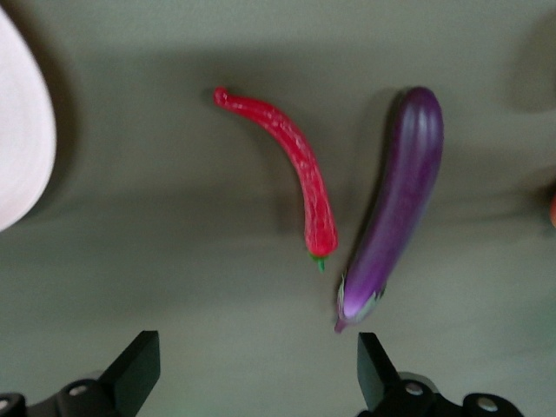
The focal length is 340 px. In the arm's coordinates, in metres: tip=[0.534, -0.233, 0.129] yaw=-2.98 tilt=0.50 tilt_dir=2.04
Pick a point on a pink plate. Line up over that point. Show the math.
Pink plate: pixel (28, 128)
Spot straight below the gripper: (240, 201)
Error right in the picture ≈ -0.128 m
Error up in the picture ≈ 0.075 m
Picture right, in the arm's axes = (cos(yaw), sin(yaw)) = (cos(-2.98), sin(-2.98)) = (-0.987, -0.161)
Picture up, in the arm's axes = (-sin(yaw), cos(yaw)) = (0.161, -0.987)
Move = error right * picture right + error up * picture up = -0.128 * (-0.987, -0.161) + 0.075 * (0.161, -0.987) = (0.138, -0.053) m
Target = tip + move = (0.534, -0.233) + (0.138, -0.053) = (0.672, -0.286) m
Length of the move = sqrt(0.138^2 + (-0.053)^2) = 0.148 m
Already lined up (within 0.02 m)? 0.148 >= 0.02, so no
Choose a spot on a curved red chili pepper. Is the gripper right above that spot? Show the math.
Curved red chili pepper: pixel (321, 234)
Spot straight below the gripper: (240, 201)
Error right in the picture ≈ 0.064 m
Error up in the picture ≈ -0.027 m
Picture right, in the arm's axes = (cos(yaw), sin(yaw)) = (cos(-2.98), sin(-2.98)) = (-0.987, -0.161)
Picture up, in the arm's axes = (-sin(yaw), cos(yaw)) = (0.161, -0.987)
Move = error right * picture right + error up * picture up = 0.064 * (-0.987, -0.161) + (-0.027) * (0.161, -0.987) = (-0.068, 0.016) m
Target = tip + move = (0.534, -0.233) + (-0.068, 0.016) = (0.466, -0.217) m
Length of the move = sqrt((-0.068)^2 + 0.016^2) = 0.070 m
Lined up (within 0.02 m)? 0.070 >= 0.02, so no
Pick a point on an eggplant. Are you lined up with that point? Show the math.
Eggplant: pixel (413, 156)
Spot straight below the gripper: (240, 201)
Error right in the picture ≈ 0.130 m
Error up in the picture ≈ 0.040 m
Picture right, in the arm's axes = (cos(yaw), sin(yaw)) = (cos(-2.98), sin(-2.98)) = (-0.987, -0.161)
Picture up, in the arm's axes = (-sin(yaw), cos(yaw)) = (0.161, -0.987)
Move = error right * picture right + error up * picture up = 0.130 * (-0.987, -0.161) + 0.040 * (0.161, -0.987) = (-0.122, -0.060) m
Target = tip + move = (0.534, -0.233) + (-0.122, -0.060) = (0.412, -0.293) m
Length of the move = sqrt((-0.122)^2 + (-0.060)^2) = 0.136 m
Lined up (within 0.02 m)? 0.136 >= 0.02, so no
